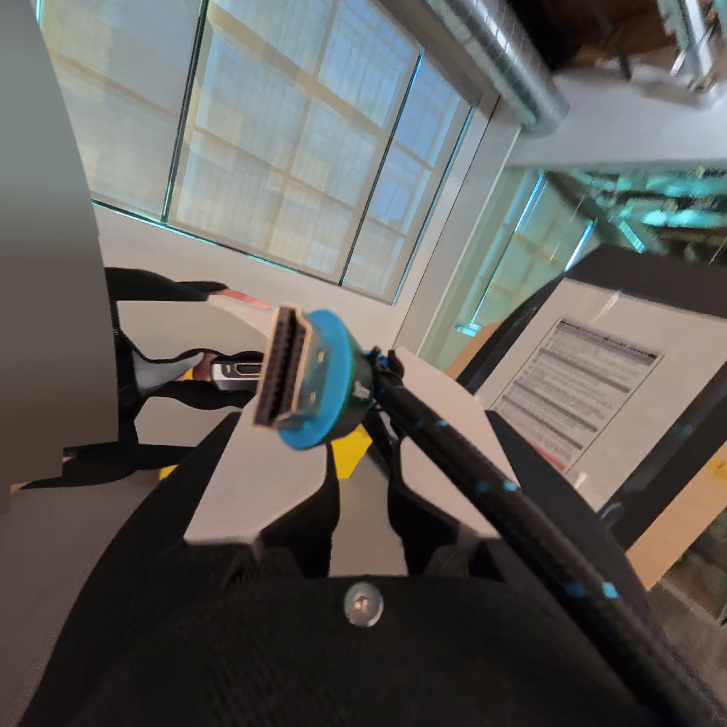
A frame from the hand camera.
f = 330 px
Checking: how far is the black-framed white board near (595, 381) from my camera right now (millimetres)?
404 millimetres
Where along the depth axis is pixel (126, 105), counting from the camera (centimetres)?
215.2 centimetres
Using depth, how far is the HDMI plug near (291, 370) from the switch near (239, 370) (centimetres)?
9.9 centimetres
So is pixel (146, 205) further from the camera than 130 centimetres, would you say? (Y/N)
Y
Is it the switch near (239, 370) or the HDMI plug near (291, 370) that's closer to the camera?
The HDMI plug
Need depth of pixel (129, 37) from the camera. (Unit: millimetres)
2043 millimetres
